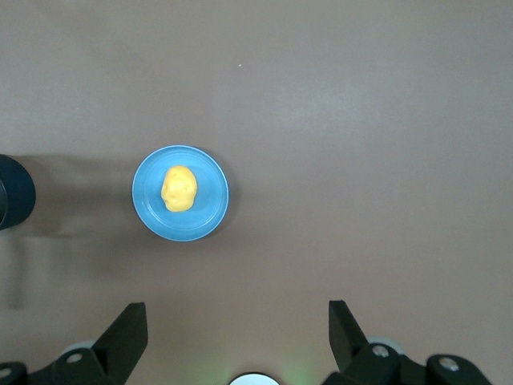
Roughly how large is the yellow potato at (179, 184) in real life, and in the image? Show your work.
Actual size ~ 8.9 cm
Opposite edges: (179, 165), (179, 211)
Size in the image = 211 - 165 = 46 px
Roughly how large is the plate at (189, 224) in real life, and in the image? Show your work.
Actual size ~ 19.6 cm
Opposite edges: (180, 145), (180, 241)
Size in the image = 241 - 145 = 96 px
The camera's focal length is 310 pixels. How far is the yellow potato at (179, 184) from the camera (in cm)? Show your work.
Distance = focal length * actual size / size in the image = 310 * 8.9 / 46 = 60.0 cm
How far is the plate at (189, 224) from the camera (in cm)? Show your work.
Distance = focal length * actual size / size in the image = 310 * 19.6 / 96 = 63.3 cm
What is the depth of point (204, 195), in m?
0.64
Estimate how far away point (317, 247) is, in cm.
65.9
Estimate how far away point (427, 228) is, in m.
0.65
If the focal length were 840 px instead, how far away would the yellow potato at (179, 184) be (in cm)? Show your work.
Distance = focal length * actual size / size in the image = 840 * 8.9 / 46 = 162.5 cm
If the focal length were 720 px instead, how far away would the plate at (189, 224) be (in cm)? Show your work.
Distance = focal length * actual size / size in the image = 720 * 19.6 / 96 = 147.0 cm
